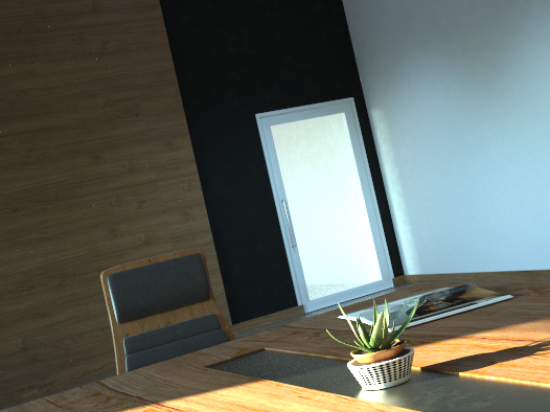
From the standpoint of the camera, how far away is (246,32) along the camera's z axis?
9.83 meters

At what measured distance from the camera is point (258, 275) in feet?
31.7

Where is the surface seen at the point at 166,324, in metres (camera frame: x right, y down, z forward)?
(-0.40, 0.44, 3.52)

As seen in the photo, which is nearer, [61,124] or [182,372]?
[182,372]

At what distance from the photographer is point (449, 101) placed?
888 cm

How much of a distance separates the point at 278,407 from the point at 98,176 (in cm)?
723

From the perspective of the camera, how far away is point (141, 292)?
3.48 metres

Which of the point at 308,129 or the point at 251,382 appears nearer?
the point at 251,382

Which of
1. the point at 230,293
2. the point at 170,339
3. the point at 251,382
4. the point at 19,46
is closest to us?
the point at 251,382

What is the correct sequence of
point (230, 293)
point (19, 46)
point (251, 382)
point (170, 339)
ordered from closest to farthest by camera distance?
point (251, 382)
point (170, 339)
point (19, 46)
point (230, 293)

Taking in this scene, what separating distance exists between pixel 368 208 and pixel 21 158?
145 inches

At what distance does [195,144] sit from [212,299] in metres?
6.01

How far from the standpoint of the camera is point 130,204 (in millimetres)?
9090

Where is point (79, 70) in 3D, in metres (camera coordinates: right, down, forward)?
(-1.85, -1.29, 9.00)

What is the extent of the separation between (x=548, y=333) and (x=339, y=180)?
8098 mm

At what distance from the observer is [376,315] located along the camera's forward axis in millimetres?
2040

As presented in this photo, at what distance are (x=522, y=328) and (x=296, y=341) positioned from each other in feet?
2.76

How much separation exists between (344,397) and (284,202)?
312 inches

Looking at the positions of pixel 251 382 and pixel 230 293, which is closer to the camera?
pixel 251 382

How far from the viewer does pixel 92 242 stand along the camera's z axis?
8919 millimetres

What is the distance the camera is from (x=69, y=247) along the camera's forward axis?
348 inches

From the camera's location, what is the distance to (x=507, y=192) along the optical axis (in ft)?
27.4

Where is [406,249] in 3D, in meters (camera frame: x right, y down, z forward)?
(1.45, 0.48, 10.18)
